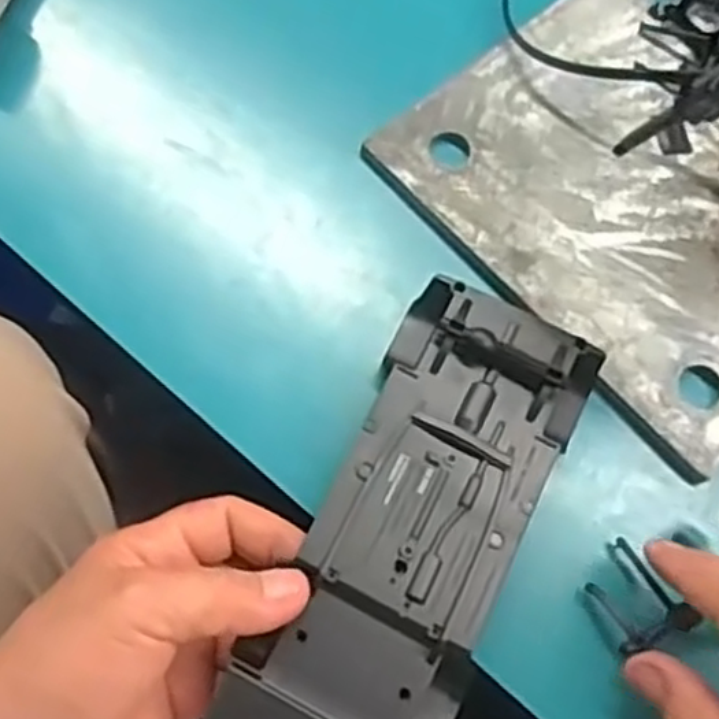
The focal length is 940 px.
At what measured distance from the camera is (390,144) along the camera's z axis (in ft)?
1.365

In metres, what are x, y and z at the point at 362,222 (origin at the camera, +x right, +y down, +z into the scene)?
(0.000, -0.059, 0.408)

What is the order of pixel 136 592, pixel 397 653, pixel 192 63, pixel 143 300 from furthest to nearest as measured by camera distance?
pixel 192 63 → pixel 143 300 → pixel 397 653 → pixel 136 592

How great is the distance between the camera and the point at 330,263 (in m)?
0.402

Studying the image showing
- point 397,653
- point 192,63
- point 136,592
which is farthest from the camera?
point 192,63

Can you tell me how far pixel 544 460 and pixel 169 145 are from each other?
0.675 ft

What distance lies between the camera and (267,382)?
1.249 ft

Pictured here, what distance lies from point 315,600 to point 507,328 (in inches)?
5.10

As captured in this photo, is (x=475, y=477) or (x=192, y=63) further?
(x=192, y=63)

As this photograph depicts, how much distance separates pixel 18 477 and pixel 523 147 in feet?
0.855

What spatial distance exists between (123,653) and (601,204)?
271 mm

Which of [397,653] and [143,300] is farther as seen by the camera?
[143,300]

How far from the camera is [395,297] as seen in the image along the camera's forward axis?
397 millimetres

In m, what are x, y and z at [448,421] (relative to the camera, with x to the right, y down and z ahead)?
(0.032, 0.023, 0.359)

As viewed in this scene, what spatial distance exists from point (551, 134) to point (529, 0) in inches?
2.84

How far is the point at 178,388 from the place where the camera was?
0.371 meters

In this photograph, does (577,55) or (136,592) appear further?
(577,55)

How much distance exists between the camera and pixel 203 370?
1.240 feet

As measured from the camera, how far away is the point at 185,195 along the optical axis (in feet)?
1.322

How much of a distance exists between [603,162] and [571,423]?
0.391 feet

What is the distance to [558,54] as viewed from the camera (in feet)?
1.460

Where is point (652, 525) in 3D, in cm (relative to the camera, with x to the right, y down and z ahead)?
(11.2, 6.4, 38.2)

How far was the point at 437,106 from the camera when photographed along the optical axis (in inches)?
16.77
